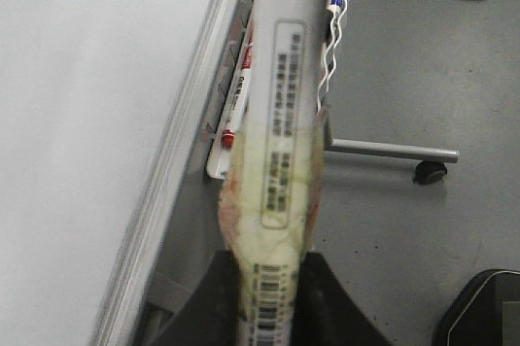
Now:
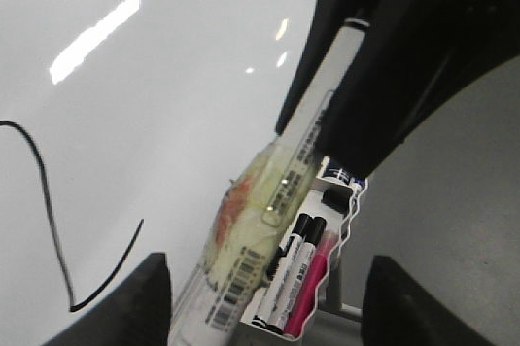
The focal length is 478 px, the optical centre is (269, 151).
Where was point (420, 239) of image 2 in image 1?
[402, 60]
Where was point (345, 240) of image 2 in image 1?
[332, 72]
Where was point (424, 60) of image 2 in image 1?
out of view
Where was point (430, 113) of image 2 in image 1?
moved
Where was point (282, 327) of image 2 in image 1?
hidden
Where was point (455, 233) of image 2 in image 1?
[437, 47]
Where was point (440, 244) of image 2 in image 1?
[423, 61]
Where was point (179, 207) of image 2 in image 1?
[119, 63]
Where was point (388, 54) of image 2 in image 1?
moved
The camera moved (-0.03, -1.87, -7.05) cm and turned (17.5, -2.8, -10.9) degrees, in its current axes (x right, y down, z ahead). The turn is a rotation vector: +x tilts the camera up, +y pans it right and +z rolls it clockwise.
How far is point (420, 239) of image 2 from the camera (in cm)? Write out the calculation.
Match in image 1: (402, 60)
Lens distortion: small
Without the rotation = (402, 60) rotated by (-17.5, 2.8, 10.9) degrees = (428, 236)
Parallax in x = 428 - 420 = 8 px, too small to triangulate
Estimated depth ≈ 132.0 cm
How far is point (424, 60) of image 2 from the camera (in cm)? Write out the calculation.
Match in image 1: out of view, so can't triangulate
Estimated depth ≈ 14.8 cm
